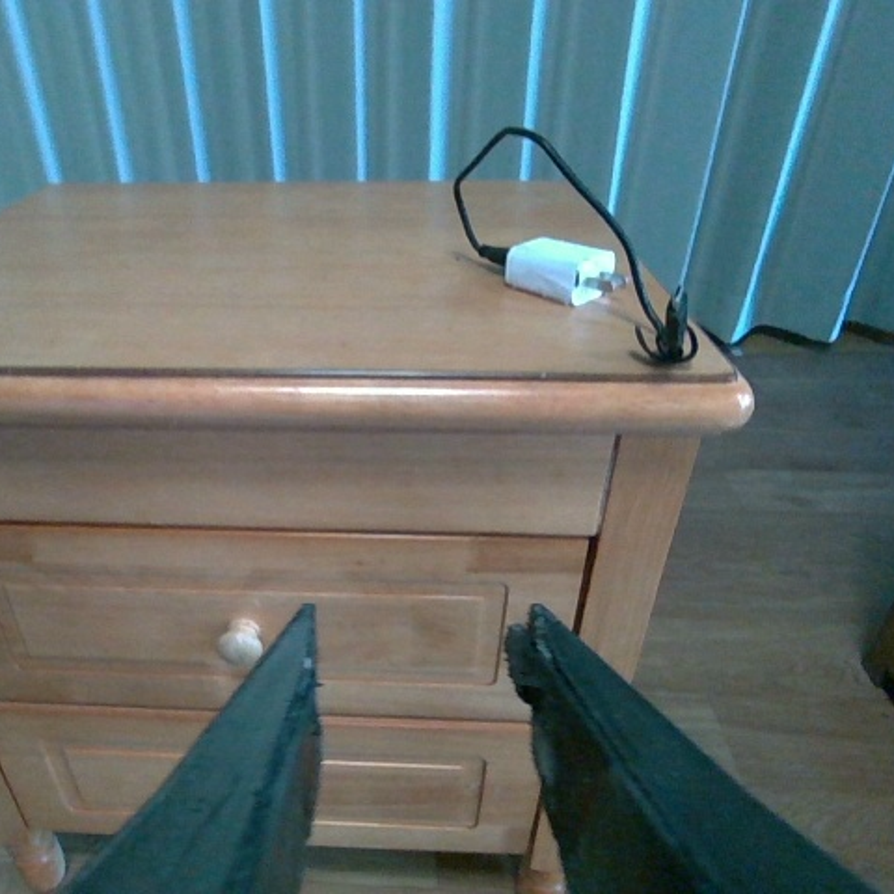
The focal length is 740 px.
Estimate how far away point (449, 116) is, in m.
1.31
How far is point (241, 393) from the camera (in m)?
0.33
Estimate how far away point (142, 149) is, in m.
1.34
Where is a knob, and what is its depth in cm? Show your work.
Pixel: (241, 645)
Edge pixels: (229, 662), (256, 624)
Span in pixels = √((256 - 229)² + (662 - 624)²) = 47 px
True span ≈ 2.5 cm
Distance from the camera = focal length · true span / span in pixels = 740 · 2.5 / 47 = 39.4 cm
